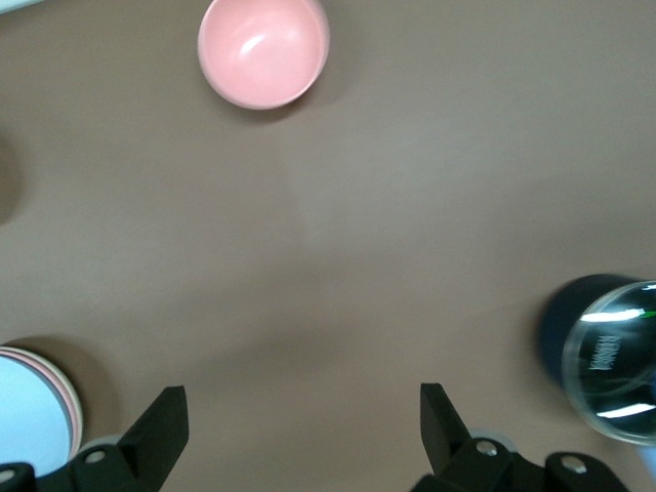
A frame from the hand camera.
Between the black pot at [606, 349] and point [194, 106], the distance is 0.531 m.
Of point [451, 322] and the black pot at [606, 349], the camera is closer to the black pot at [606, 349].
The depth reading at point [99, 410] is 0.526 m.
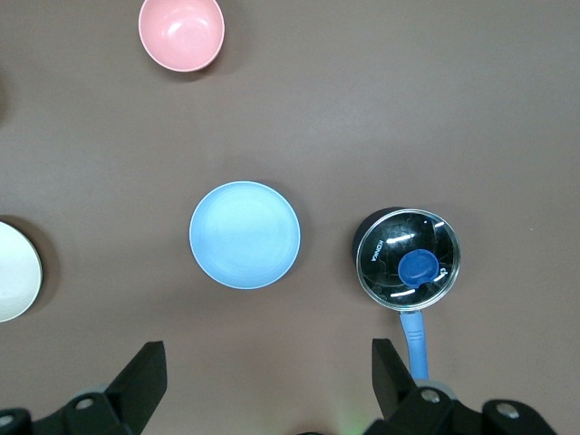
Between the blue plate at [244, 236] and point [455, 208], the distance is 0.394 m.
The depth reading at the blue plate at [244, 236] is 0.657 m.
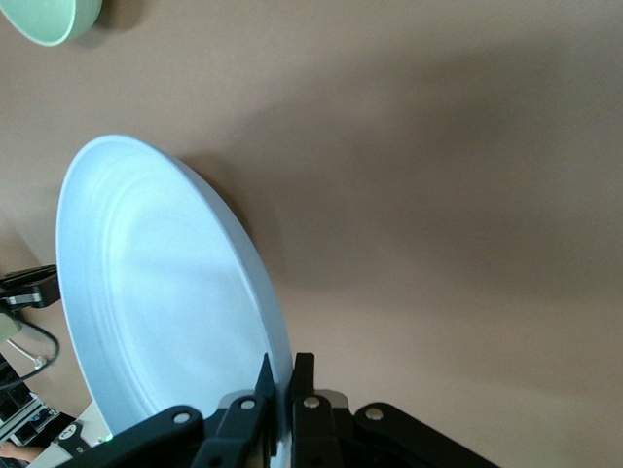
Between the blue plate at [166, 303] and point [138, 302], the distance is 0.026 m.
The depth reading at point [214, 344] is 0.216 m.
